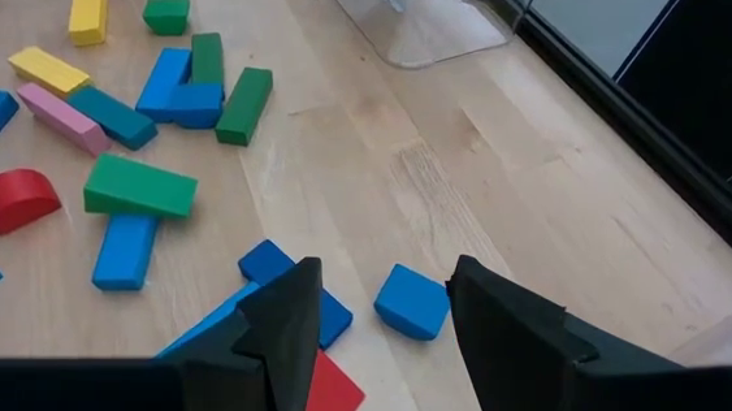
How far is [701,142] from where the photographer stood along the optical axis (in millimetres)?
1270

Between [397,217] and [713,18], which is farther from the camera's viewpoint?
[713,18]

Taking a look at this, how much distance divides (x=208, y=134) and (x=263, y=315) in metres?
0.280

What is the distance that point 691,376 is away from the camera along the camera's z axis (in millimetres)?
42

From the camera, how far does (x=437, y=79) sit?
1.252 ft

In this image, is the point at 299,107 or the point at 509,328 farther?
the point at 299,107

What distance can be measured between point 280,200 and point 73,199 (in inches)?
5.52

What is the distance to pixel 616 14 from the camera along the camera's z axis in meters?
2.228

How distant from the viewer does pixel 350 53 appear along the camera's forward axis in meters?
0.393

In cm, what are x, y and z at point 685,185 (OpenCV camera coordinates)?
(24.0, -1.5, 32.2)

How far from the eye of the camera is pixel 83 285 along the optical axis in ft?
0.802

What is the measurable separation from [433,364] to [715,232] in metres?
0.236

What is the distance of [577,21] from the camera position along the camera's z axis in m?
2.170

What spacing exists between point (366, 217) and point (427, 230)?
4.2 centimetres

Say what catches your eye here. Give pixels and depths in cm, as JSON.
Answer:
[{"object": "small blue block", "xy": [411, 302], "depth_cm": 23.6}]

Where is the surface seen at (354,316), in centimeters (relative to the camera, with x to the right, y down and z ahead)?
(-0.7, 6.5, 24.9)

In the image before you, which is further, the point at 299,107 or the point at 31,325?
the point at 299,107

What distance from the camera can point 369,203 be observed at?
0.973ft
